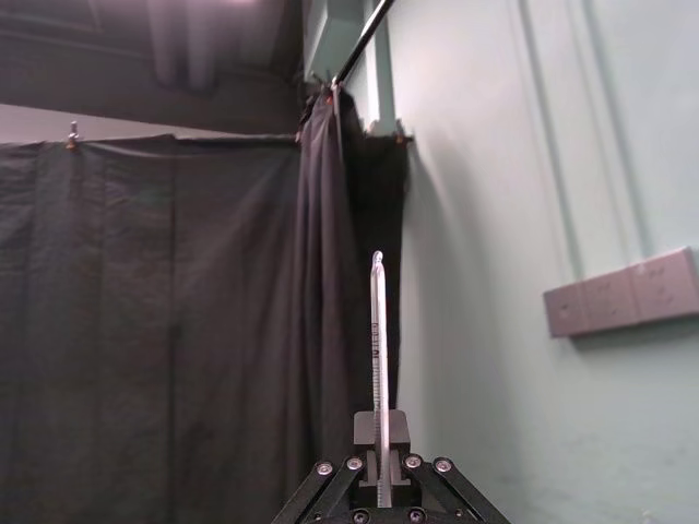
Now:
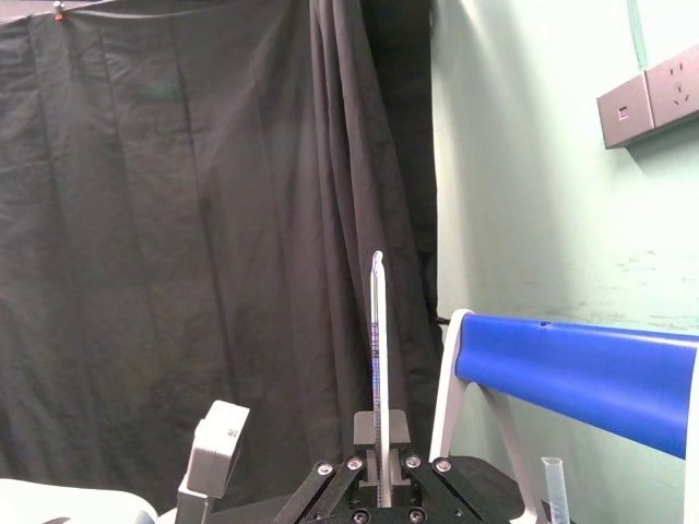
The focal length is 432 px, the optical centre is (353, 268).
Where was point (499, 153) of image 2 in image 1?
[460, 315]
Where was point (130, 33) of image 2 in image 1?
[134, 167]
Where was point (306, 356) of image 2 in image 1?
[255, 504]
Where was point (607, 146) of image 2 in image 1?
[553, 335]
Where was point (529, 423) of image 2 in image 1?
out of view
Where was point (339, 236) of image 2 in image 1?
[304, 381]
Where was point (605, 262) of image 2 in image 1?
[554, 439]
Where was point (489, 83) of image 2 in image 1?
[453, 252]
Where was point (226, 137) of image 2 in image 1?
[207, 269]
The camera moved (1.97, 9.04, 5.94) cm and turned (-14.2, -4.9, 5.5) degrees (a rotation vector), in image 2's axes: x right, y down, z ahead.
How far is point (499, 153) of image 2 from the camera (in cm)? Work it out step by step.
Same point in image 1: (460, 315)
Lens distortion: small
Corrected for the turn = (460, 315) rotated by (14.2, 4.9, -5.5) degrees = (500, 195)
Shift in y = 195 − 153 = 42 px
Pixels from centre = 195 − 268 = -73 px
Depth = (focal length × move down − pixels from centre × move ahead) / shift = (432 × 9.04 − (-73) × 5.94) / 42 = (3905.28 − (-433.62)) / 42 = 4338.9 / 42 = 103.3 cm
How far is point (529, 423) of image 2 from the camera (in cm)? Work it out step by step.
Same point in image 1: out of view, so can't triangulate
Estimated depth ≈ 101.0 cm
